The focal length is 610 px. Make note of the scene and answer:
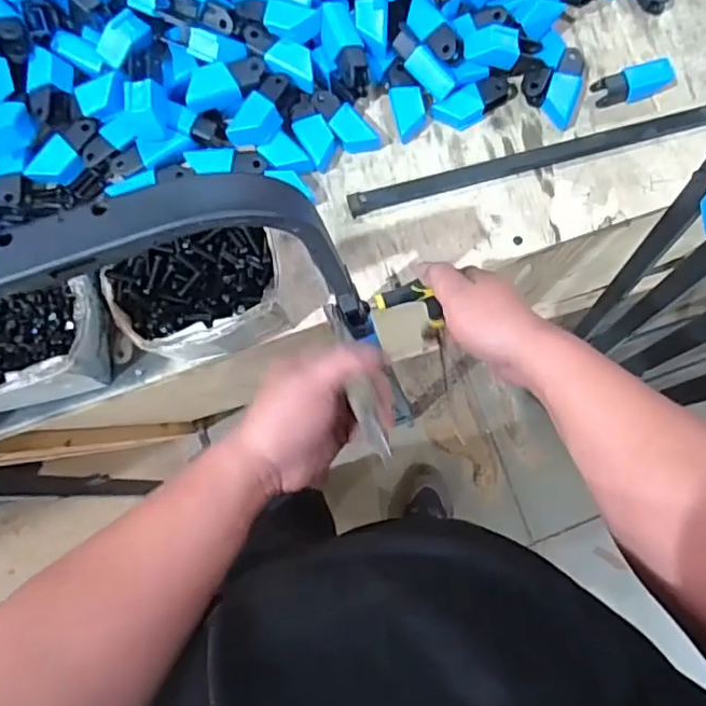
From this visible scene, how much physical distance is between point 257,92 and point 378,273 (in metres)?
0.221

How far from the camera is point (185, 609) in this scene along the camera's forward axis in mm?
387

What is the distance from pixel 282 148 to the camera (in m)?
0.656

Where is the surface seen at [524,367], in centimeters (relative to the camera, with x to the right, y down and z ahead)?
(12.6, 1.0, 42.4)

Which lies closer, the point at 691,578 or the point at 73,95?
the point at 691,578

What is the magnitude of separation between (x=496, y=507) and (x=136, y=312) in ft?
3.138

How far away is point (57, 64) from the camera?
0.672 metres

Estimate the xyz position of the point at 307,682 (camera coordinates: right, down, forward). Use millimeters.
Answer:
(-18, 151, 290)

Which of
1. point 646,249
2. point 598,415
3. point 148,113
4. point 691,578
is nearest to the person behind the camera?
point 691,578

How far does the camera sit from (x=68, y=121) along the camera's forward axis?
67.8 centimetres

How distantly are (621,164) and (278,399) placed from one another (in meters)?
0.471

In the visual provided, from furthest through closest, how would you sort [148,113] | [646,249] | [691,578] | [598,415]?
[646,249], [148,113], [598,415], [691,578]

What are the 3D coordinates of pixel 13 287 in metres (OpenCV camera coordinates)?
(-0.175, -0.036, 0.355)

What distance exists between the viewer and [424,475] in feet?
4.270

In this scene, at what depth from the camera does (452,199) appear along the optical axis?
2.127ft

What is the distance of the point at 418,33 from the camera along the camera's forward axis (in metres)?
0.627

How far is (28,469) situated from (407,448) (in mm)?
716

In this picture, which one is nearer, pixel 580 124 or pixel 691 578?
pixel 691 578

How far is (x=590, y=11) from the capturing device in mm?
667

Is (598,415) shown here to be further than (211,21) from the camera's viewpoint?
No

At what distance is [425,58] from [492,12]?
0.289 ft

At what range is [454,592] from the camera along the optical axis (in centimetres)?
32.0

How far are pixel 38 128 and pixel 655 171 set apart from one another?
0.654 meters
